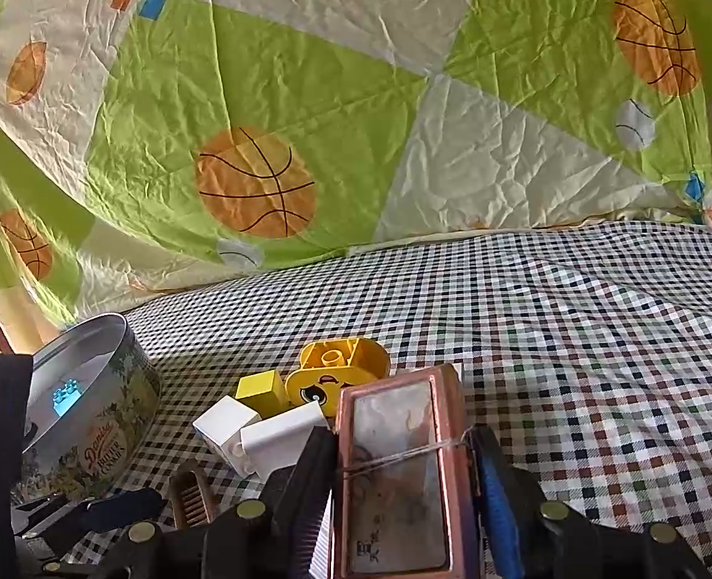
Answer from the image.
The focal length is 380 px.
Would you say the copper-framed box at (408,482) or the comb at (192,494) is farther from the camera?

comb

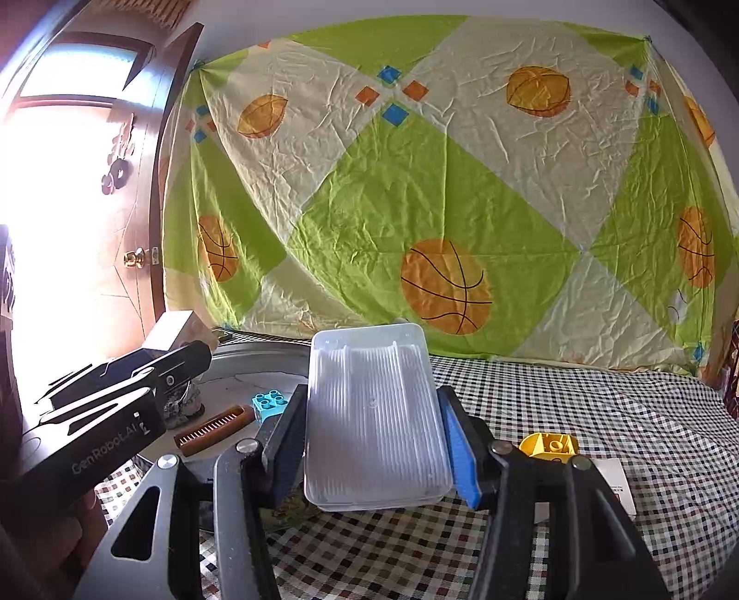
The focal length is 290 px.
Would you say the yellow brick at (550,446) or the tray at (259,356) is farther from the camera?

tray

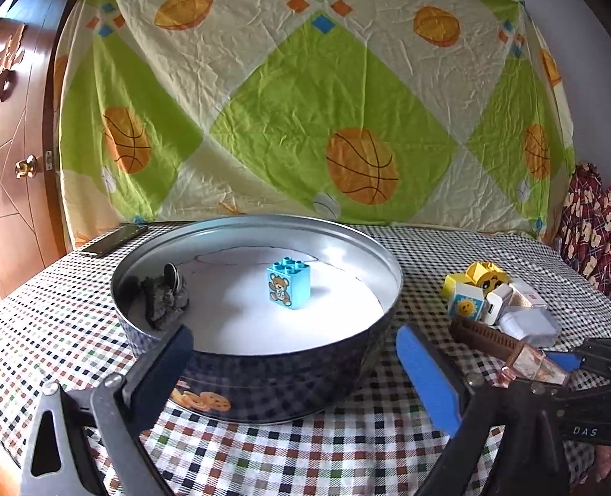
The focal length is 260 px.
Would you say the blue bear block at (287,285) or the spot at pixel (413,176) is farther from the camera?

spot at pixel (413,176)

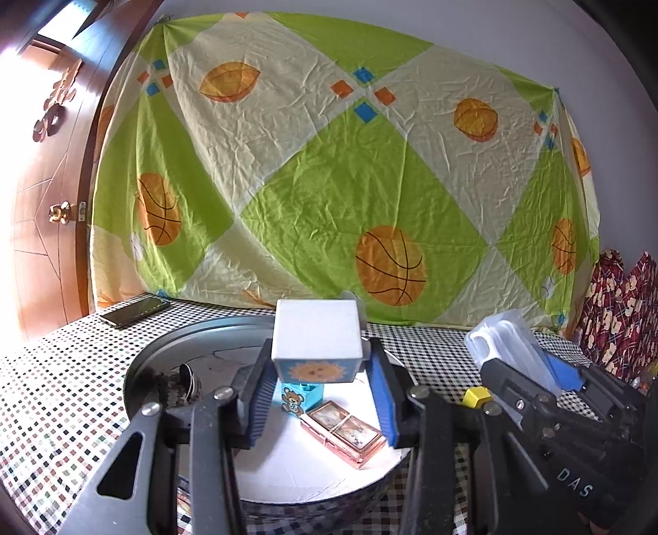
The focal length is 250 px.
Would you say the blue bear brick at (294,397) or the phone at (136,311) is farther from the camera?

phone

